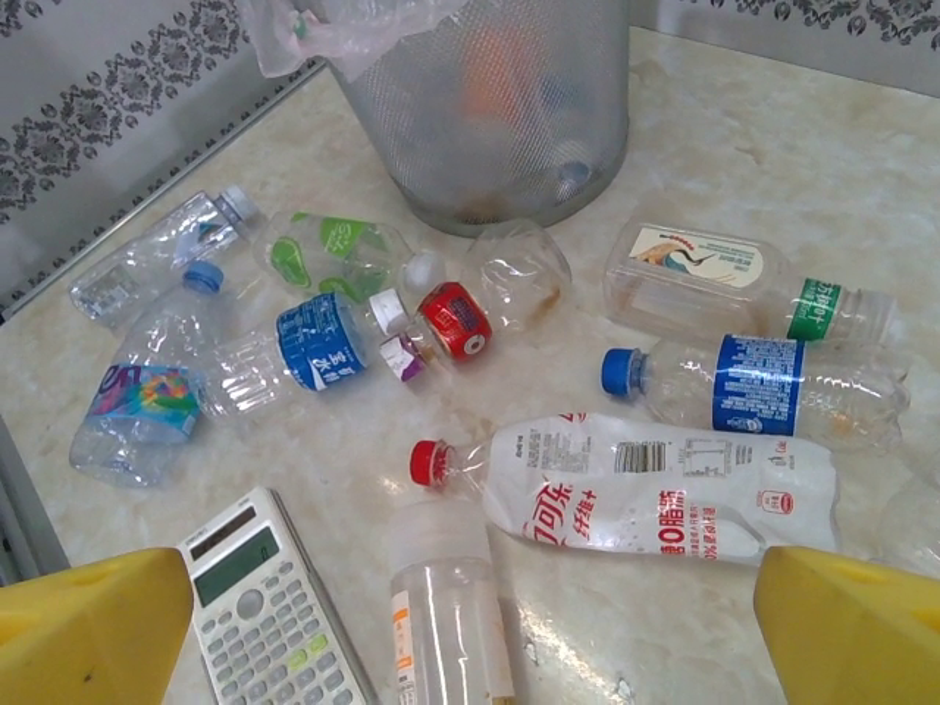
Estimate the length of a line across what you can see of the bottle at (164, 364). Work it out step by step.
Physical size ≈ 19.9 cm
Opposite edges: (111, 482), (211, 264)
Size in the image = √((211 − 111)² + (482 − 264)²) = 240 px
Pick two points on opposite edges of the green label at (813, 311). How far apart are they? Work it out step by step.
Physical size ≈ 2.0 cm
Opposite edges: (795, 306), (831, 317)
Size in the image = √((831 − 795)² + (317 − 306)²) = 38 px
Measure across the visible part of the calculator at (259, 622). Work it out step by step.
Physical size ≈ 8.3 cm
Opposite edges: (201, 650), (325, 591)
Size in the image = √((325 − 201)² + (650 − 591)²) = 137 px
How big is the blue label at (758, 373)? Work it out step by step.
Physical size ≈ 5.2 cm
Opposite edges: (753, 433), (761, 339)
Size in the image = √((761 − 753)² + (433 − 339)²) = 94 px
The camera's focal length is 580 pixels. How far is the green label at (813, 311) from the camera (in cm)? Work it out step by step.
Distance = focal length × physical size / size in the image = 580 × 2.0 / 38 = 30.5 cm
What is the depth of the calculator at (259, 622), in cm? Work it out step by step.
Distance = focal length × physical size / size in the image = 580 × 8.3 / 137 = 35.1 cm
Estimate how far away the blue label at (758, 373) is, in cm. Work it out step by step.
Distance = focal length × physical size / size in the image = 580 × 5.2 / 94 = 32.1 cm
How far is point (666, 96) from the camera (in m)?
0.523
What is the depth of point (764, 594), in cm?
9.3
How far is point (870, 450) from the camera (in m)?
0.322
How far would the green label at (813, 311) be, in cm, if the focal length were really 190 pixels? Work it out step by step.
Distance = focal length × physical size / size in the image = 190 × 2.0 / 38 = 10.0 cm
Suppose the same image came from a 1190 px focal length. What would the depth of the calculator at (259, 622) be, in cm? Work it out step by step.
Distance = focal length × physical size / size in the image = 1190 × 8.3 / 137 = 72.1 cm
